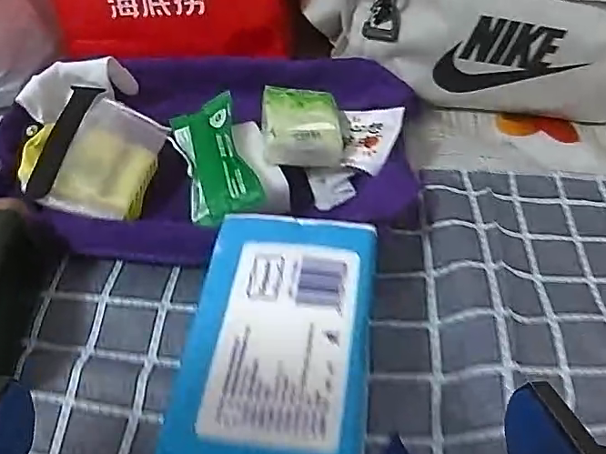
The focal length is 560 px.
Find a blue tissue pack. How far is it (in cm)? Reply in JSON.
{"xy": [274, 358], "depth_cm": 26.0}
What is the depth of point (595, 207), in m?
0.40
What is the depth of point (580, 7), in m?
0.41
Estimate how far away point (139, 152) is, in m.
0.42
